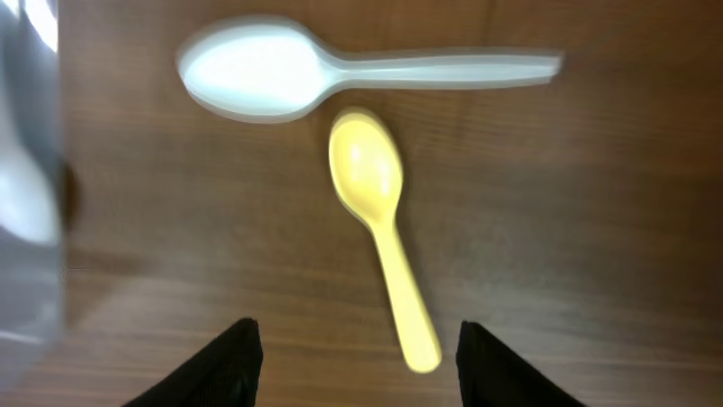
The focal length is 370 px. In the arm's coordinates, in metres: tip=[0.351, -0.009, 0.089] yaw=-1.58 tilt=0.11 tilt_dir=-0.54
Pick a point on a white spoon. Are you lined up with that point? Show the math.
White spoon: at (262, 71)
Where the gripper would land: (348, 211)
Offset right in the picture ~ -0.037 m
Offset up in the picture ~ 0.066 m
Picture right, in the arm's axes = (cos(yaw), sin(yaw)) = (cos(-1.58), sin(-1.58)) = (-0.009, -1.000)
Picture up, in the arm's axes = (-sin(yaw), cos(yaw)) = (1.000, -0.009)
Move = offset right * picture right + offset up * picture up = -0.037 * (-0.009, -1.000) + 0.066 * (1.000, -0.009) = (0.066, 0.036) m
Goal = tip + move = (0.351, -0.009) + (0.066, 0.036) = (0.417, 0.027) m
Distance to move = sqrt(0.066**2 + 0.036**2) = 0.075 m
Lined up (within 0.02 m)? 0.075 >= 0.02, so no
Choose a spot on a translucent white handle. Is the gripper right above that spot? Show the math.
Translucent white handle: at (450, 71)
Where the gripper would land: (348, 211)
Offset right in the picture ~ 0.049 m
Offset up in the picture ~ 0.066 m
Picture right, in the arm's axes = (cos(yaw), sin(yaw)) = (cos(-1.58), sin(-1.58)) = (-0.009, -1.000)
Picture up, in the arm's axes = (-sin(yaw), cos(yaw)) = (1.000, -0.009)
Move = offset right * picture right + offset up * picture up = 0.049 * (-0.009, -1.000) + 0.066 * (1.000, -0.009) = (0.066, -0.050) m
Goal = tip + move = (0.351, -0.009) + (0.066, -0.050) = (0.417, -0.059) m
Distance to move = sqrt(0.066**2 + (-0.050)**2) = 0.083 m
Lined up (within 0.02 m)? 0.083 >= 0.02, so no
